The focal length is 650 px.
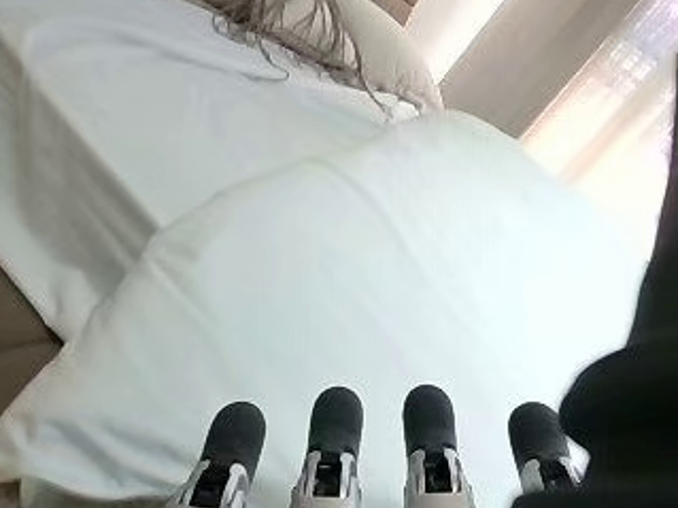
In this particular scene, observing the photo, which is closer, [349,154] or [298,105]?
[349,154]

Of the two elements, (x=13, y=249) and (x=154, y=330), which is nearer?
(x=154, y=330)

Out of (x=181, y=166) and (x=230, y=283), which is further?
(x=181, y=166)

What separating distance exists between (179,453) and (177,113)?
0.49m

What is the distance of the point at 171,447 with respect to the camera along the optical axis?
446 millimetres

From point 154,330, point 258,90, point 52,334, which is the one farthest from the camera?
point 258,90

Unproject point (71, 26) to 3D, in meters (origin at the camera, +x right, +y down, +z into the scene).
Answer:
(-0.319, -0.274, 0.812)

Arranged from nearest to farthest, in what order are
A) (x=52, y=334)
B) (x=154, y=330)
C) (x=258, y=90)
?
(x=154, y=330)
(x=52, y=334)
(x=258, y=90)

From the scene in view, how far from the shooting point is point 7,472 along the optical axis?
46.6cm

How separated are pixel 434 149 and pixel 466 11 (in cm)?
233.8

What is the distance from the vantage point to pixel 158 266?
52.3 centimetres

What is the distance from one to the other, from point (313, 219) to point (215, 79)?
1.520ft

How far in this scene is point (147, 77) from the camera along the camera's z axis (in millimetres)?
841

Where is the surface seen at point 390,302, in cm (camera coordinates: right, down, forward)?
(4.7, 4.4, 58.1)

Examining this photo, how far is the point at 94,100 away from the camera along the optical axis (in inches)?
28.93

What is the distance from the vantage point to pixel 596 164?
323.5 centimetres

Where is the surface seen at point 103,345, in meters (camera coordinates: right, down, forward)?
(-0.167, 0.065, 0.481)

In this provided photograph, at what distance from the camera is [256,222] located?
0.58 metres

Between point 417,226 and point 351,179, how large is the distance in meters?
0.09

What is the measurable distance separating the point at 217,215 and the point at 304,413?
20.4 cm

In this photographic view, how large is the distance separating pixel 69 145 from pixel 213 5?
0.73 meters

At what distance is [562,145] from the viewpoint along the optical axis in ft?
10.78

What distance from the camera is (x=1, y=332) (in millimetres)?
638
